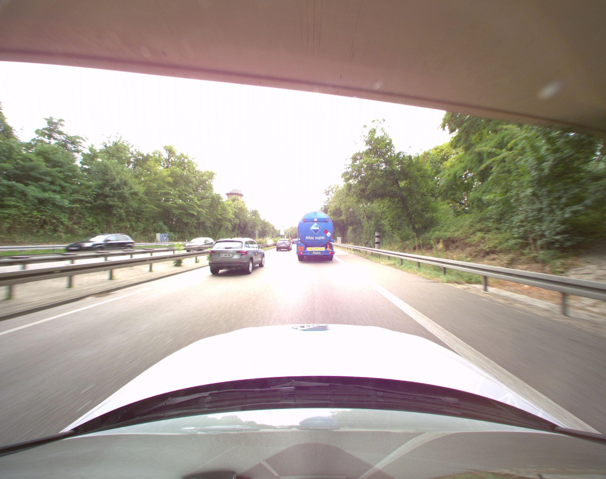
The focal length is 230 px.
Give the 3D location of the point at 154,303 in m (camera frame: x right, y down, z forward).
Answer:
(-3.73, 1.57, 5.53)

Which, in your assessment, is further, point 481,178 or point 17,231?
point 17,231

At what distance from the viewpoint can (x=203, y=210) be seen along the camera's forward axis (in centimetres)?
4556

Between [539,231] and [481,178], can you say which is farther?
[481,178]

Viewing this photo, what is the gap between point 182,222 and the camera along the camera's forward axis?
49441 mm

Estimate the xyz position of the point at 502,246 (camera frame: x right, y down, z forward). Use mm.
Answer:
(8951, 364, 10416)

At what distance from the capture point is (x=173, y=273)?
10.3 m

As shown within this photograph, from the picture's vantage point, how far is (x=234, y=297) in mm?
6071

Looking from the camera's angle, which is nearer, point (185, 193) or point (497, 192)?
point (497, 192)

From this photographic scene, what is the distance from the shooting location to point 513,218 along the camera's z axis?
31.9ft

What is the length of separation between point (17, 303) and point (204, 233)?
5087cm

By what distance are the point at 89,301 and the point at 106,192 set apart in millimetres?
27066

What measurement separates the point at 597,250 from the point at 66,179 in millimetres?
38675

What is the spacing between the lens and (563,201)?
27.4 ft

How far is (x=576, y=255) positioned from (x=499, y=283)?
108 inches

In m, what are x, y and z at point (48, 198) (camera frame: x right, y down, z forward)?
(-23.34, -3.54, 20.43)

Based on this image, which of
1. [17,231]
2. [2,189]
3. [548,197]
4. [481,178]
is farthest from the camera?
[17,231]

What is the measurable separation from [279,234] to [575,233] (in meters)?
64.5

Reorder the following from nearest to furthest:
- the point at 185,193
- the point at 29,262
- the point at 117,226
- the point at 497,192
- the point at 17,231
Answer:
the point at 29,262 < the point at 497,192 < the point at 17,231 < the point at 117,226 < the point at 185,193

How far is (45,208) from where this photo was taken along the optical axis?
20367mm

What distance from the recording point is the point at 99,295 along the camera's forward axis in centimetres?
643

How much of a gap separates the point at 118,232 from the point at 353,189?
101 ft

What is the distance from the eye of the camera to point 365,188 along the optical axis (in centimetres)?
1968
